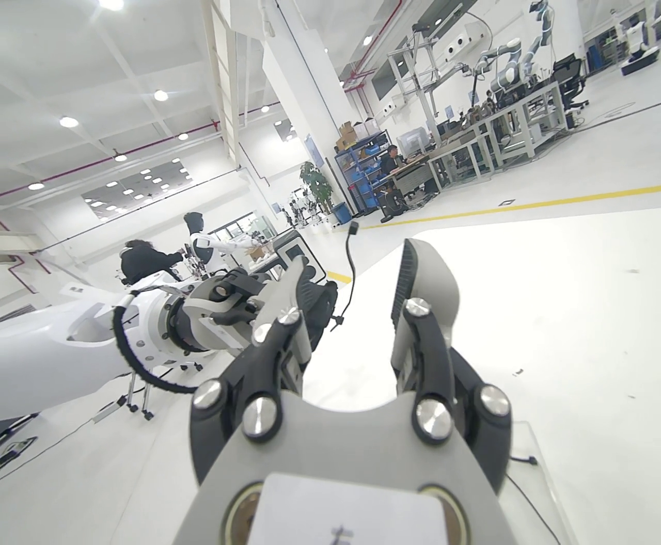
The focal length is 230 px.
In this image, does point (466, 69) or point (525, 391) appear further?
point (466, 69)

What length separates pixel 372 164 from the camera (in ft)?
14.631

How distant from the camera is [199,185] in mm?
6248

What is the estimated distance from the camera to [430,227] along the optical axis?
9.231 feet

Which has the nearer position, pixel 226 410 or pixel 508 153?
pixel 226 410

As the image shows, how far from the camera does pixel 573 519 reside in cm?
14.9

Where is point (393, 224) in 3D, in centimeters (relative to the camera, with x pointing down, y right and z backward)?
(-48.6, 69.0, -371.3)

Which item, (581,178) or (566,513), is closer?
(566,513)

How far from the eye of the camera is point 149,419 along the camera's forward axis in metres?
1.920

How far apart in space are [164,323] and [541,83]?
4.768 meters

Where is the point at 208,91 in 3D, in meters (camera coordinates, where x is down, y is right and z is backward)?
(-3.933, -3.392, -5.519)

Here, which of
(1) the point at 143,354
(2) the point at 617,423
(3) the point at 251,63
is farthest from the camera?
(3) the point at 251,63

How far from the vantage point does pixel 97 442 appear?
2.000 m

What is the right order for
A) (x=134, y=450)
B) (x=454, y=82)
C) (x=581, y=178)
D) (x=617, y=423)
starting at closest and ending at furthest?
(x=617, y=423)
(x=134, y=450)
(x=581, y=178)
(x=454, y=82)

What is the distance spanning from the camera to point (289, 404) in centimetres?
6.1

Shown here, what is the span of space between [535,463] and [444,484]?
8.50 inches

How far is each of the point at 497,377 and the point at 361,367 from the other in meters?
0.185

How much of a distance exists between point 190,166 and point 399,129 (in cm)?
559.5

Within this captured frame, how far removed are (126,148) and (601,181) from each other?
28.263 ft

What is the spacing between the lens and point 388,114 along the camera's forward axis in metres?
5.141

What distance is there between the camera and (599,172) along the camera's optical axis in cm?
197.1

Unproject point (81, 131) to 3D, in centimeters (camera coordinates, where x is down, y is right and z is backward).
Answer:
(-248.7, -542.0, -462.4)

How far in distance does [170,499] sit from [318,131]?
15.384 feet
